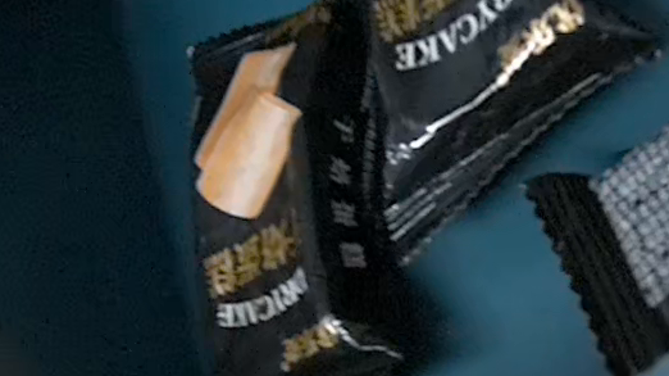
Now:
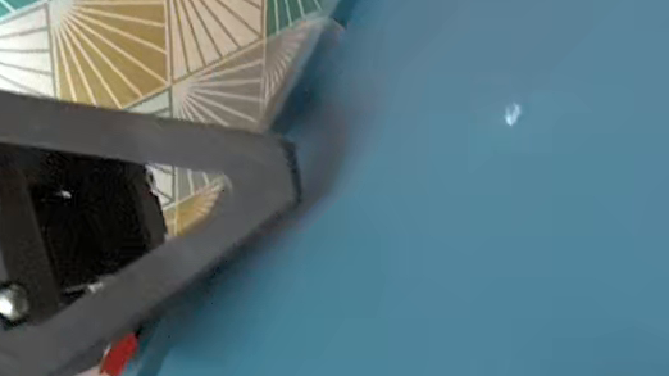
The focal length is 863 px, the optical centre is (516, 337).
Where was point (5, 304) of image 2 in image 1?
out of view
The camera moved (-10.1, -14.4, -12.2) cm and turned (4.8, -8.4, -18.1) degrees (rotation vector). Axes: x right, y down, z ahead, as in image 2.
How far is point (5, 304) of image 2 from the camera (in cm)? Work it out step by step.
Match in image 1: out of view, so can't triangulate
Estimated depth ≈ 18.5 cm
